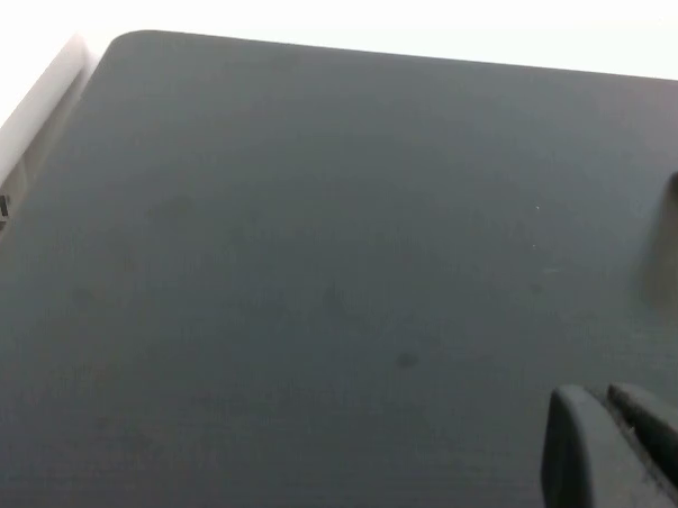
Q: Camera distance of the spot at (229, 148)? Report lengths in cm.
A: Close to 43.9 centimetres.
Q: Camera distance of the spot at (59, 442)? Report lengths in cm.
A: Close to 26.8 centimetres.
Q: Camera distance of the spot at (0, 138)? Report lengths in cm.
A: Close to 43.6 centimetres.
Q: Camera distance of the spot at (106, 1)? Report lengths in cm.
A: Close to 57.2 centimetres.
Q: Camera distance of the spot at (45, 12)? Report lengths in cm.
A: Close to 57.3 centimetres.
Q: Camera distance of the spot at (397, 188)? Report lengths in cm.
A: Close to 42.2 centimetres.
